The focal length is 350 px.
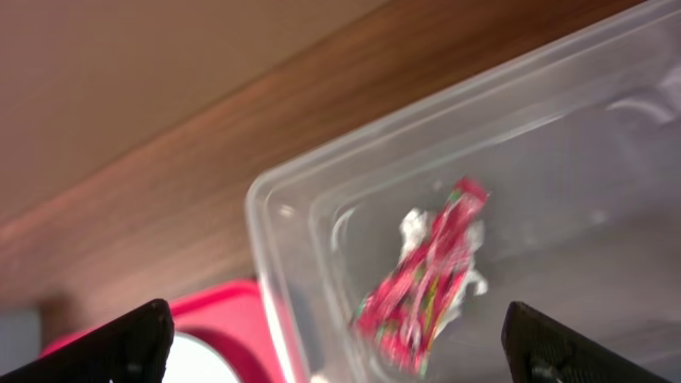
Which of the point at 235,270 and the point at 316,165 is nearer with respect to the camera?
the point at 316,165

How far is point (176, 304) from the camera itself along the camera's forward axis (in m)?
0.32

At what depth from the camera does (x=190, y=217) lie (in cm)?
34.9

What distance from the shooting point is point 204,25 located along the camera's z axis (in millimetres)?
289

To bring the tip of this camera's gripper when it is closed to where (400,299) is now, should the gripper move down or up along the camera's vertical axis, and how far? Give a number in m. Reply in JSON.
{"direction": "down", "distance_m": 0.036}

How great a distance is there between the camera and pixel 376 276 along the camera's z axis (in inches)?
11.09

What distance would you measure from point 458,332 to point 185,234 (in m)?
0.27

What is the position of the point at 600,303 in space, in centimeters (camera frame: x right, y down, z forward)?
(18.3, 7.8, 23.7)

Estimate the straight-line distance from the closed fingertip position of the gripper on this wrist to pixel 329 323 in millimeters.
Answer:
205

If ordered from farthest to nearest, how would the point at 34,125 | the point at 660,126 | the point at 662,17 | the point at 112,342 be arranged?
the point at 34,125 > the point at 660,126 > the point at 662,17 > the point at 112,342

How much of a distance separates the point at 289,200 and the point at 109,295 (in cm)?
24.9

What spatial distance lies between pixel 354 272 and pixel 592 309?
17.1cm

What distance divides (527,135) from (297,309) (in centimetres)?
23.6

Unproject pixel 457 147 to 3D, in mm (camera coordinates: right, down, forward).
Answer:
(98, -35, 281)

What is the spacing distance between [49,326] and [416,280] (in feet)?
1.32

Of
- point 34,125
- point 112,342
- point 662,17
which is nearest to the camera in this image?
point 112,342

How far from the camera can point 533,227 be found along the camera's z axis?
0.848 feet

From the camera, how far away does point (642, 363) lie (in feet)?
0.74

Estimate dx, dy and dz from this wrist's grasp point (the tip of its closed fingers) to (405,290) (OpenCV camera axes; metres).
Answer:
(0.045, 0.031, 0.132)

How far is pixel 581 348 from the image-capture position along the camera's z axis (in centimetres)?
6.7

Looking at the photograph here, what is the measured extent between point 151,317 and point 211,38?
283 millimetres

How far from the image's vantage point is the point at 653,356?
22.4 cm

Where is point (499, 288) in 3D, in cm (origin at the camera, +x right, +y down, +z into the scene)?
(12.1, 7.3, 25.6)

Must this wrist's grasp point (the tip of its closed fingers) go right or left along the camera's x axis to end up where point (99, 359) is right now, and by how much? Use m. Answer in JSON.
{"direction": "left", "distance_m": 0.046}

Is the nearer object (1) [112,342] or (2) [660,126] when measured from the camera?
(1) [112,342]

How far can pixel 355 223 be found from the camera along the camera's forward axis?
11.61 inches

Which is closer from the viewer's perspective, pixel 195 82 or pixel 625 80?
pixel 625 80
